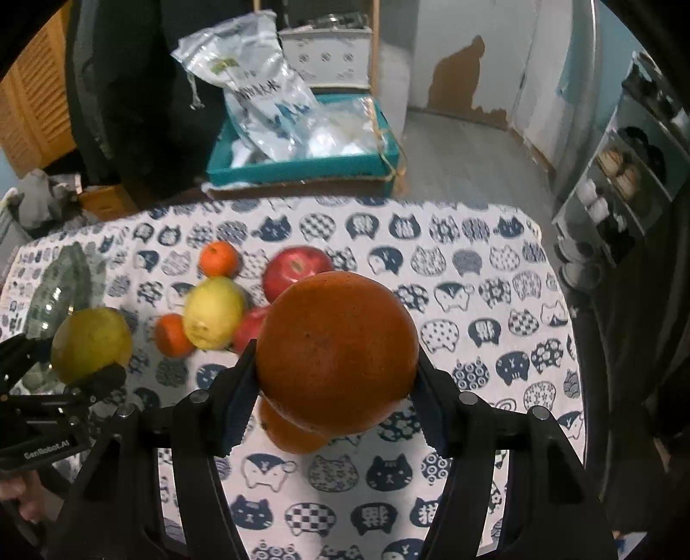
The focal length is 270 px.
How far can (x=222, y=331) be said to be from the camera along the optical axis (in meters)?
0.214

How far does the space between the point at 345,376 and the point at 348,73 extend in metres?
0.703

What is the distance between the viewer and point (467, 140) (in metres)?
1.147

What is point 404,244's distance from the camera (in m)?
0.303

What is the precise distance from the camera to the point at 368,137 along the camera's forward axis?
43.0 cm

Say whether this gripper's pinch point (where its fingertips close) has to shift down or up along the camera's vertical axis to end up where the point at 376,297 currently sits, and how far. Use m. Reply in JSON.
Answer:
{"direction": "up", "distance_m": 0.030}

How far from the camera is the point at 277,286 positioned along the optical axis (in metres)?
0.235

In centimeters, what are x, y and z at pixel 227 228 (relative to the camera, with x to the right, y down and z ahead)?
(-13.3, -6.4, 31.2)

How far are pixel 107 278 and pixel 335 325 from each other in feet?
1.215

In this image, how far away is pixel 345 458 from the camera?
194 millimetres

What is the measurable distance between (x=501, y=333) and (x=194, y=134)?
0.710 metres

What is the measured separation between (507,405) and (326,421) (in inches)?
8.92

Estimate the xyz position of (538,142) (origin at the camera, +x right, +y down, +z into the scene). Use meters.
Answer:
(1.215, -0.809, 1.069)

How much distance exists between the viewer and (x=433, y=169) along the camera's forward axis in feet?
3.240

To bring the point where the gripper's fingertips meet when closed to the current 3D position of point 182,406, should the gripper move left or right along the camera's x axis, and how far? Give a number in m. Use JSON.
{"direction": "left", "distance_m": 0.048}

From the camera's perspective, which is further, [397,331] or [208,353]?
[208,353]

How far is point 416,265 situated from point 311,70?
571 millimetres

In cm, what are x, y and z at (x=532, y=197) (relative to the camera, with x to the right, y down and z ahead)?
(91.3, -37.5, 92.8)

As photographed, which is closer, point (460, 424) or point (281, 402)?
point (460, 424)

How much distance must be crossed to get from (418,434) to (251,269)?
0.250 metres

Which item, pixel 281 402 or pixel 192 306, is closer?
pixel 281 402

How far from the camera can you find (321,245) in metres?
0.309

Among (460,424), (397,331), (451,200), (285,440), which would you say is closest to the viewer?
(460,424)

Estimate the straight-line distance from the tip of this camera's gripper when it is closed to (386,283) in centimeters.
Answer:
17.3

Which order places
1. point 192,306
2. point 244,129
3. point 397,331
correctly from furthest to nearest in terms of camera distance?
point 244,129 → point 192,306 → point 397,331

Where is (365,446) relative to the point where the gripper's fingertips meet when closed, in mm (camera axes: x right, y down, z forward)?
(28, 113, 73)

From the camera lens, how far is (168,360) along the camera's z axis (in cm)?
24.1
